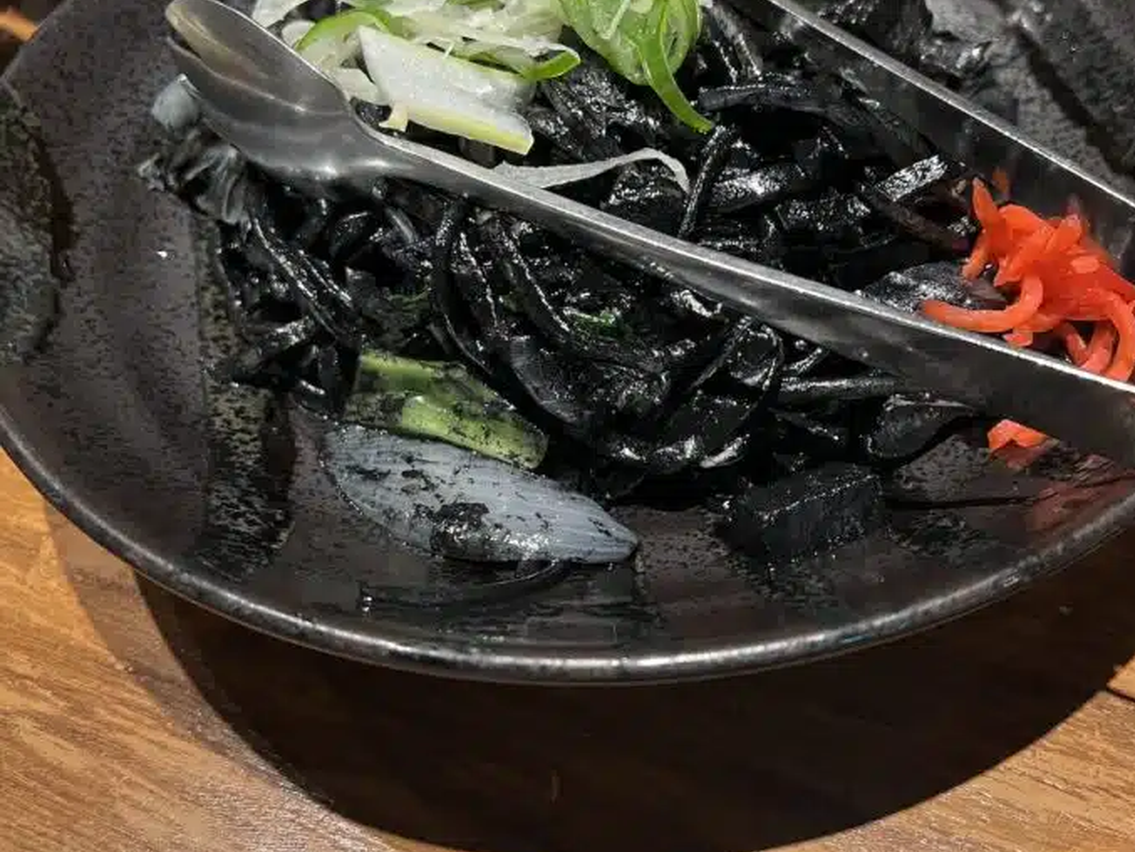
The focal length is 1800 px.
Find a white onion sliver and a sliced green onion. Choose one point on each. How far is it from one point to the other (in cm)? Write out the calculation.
White onion sliver: at (475, 483), depth ≈ 33.0 cm
Sliced green onion: at (441, 406), depth ≈ 34.5 cm
Gap across the image ≈ 1.6 cm
Depth gap = 34.5 − 33.0 = 1.5 cm
Straight-line distance = √(gap across the image² + depth gap²) = √(1.6² + 1.5²) = 2.2 cm
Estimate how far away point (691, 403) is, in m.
0.341
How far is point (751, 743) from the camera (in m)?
0.316
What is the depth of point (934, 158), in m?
0.367
